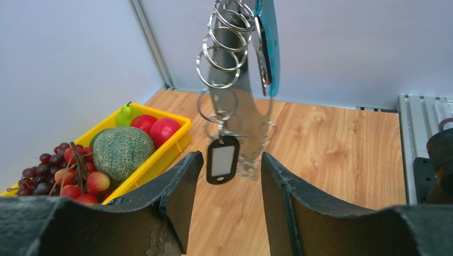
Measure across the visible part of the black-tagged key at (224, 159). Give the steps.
True size ≈ 2.2 cm
Endpoints: (207, 159), (238, 160)
Size in pixels = sqrt((238 - 207)^2 + (160 - 159)^2) = 31 px
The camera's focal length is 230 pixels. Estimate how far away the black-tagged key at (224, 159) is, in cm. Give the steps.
Depth = focal length * true size / size in pixels = 230 * 2.2 / 31 = 16.3 cm
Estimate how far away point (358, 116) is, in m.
0.54
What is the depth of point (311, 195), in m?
0.08
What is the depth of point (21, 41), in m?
0.47
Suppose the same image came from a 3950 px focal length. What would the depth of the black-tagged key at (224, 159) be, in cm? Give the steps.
Depth = focal length * true size / size in pixels = 3950 * 2.2 / 31 = 280.3 cm
